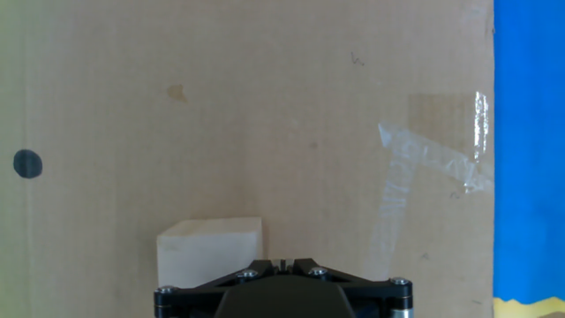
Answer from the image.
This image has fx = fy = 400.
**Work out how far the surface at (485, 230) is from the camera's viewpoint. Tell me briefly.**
The depth at the surface at (485, 230) is 30.5 cm.

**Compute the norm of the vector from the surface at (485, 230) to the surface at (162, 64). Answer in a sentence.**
The actual distance between the surface at (485, 230) and the surface at (162, 64) is close to 27.4 cm.

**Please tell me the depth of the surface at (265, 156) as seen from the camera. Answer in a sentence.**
From the lens, the surface at (265, 156) is about 30.2 cm away.

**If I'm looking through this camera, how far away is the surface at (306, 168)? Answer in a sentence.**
The surface at (306, 168) appears at a camera distance of 30.2 cm.

